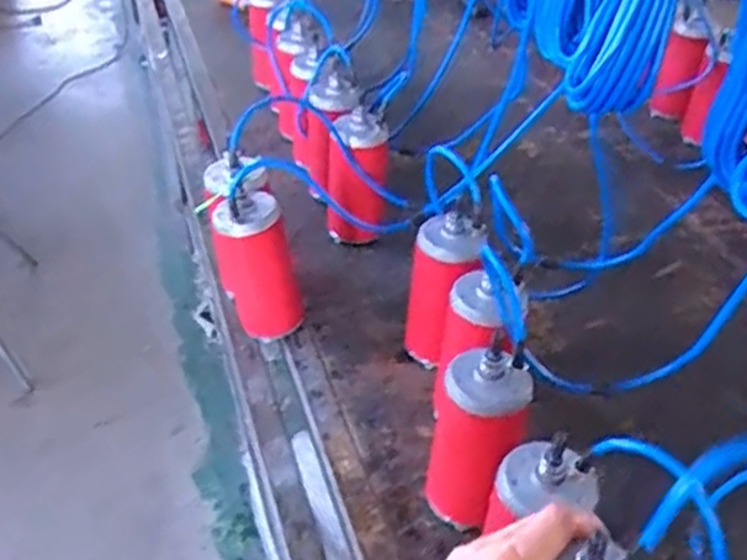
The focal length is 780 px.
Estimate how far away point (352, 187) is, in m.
1.022
